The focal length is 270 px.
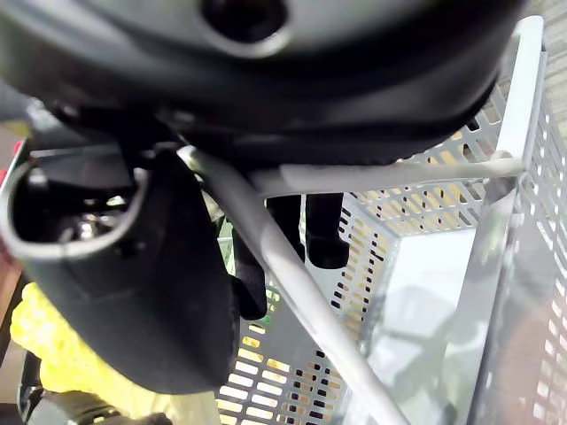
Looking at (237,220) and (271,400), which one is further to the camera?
(271,400)

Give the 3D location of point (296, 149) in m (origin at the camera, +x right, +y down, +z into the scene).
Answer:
(0.002, -0.015, 0.061)

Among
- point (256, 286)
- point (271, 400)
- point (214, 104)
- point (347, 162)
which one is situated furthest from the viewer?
point (271, 400)

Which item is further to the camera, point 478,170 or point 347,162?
point 478,170

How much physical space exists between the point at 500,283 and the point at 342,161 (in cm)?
11.5

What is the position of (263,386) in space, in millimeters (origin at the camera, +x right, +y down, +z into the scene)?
(-24, 163, 254)

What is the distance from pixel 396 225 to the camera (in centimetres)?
36.0

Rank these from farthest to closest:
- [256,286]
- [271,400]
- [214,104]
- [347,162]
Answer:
[271,400] → [256,286] → [347,162] → [214,104]

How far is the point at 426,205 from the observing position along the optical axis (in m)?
0.320

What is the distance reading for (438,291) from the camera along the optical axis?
305 mm

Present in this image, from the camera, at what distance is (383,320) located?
0.322m

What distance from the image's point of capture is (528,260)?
6.20 inches

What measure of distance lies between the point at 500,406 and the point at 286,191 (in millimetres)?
163

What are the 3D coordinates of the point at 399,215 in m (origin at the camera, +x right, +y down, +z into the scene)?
(0.143, 0.000, 0.346)

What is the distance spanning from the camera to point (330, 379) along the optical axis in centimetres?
29.9

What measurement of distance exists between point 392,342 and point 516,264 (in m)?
0.200

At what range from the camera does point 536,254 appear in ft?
0.536

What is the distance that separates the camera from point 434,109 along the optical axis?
0.056 m

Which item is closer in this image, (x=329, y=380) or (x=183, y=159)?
(x=183, y=159)

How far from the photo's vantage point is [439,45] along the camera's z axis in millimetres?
44

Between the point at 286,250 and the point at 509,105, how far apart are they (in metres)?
0.186

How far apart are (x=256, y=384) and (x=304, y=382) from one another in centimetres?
5.5

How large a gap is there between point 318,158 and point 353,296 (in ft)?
0.966
